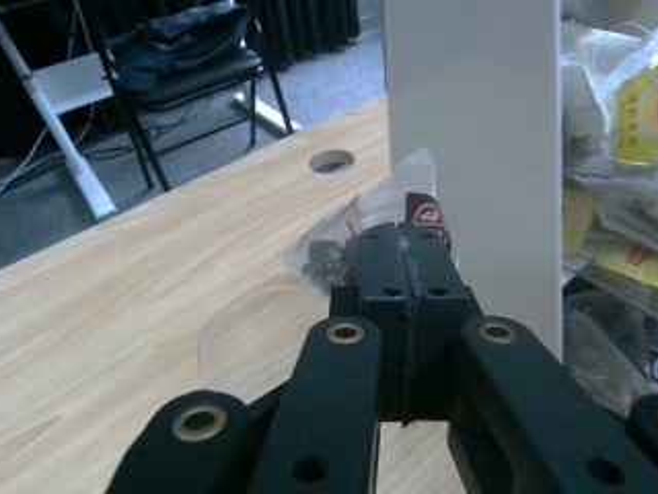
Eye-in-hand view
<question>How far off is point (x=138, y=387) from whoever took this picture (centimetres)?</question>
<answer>Around 30.9 cm</answer>
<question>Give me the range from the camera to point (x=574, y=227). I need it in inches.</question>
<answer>Around 6.3 in</answer>
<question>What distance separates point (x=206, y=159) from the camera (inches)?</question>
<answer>Around 67.0 in</answer>
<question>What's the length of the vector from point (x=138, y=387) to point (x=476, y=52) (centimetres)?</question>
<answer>Around 29.0 cm</answer>
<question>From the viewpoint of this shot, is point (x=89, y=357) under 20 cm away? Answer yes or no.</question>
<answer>No</answer>
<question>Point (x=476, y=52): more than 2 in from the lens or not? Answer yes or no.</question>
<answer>Yes</answer>
